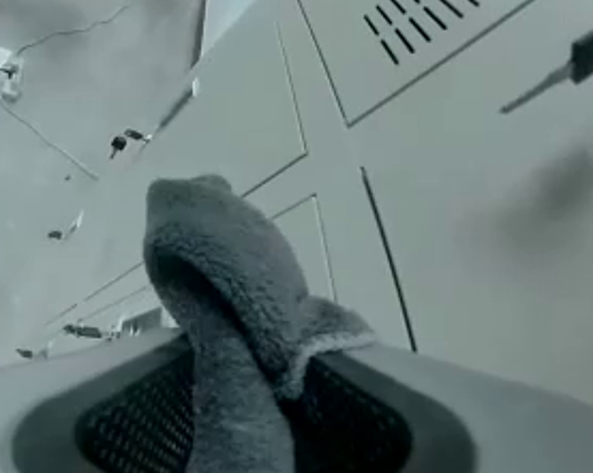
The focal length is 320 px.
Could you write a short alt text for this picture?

A fuzzy grey cloth bunched up between dark textured gripper pads, with a pale panelled surface behind it.

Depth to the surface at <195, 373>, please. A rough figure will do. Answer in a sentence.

The depth of the surface at <195, 373> is 9 centimeters.

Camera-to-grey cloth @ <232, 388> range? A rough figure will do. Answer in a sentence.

Seen from the camera, the grey cloth @ <232, 388> lies at a depth of 9 centimeters.

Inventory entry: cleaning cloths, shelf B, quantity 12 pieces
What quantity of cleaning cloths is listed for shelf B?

12 pieces

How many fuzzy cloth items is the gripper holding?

It is holding one fuzzy cloth item.

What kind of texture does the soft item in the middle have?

It has a fuzzy, plush texture like terry cloth or fleece.

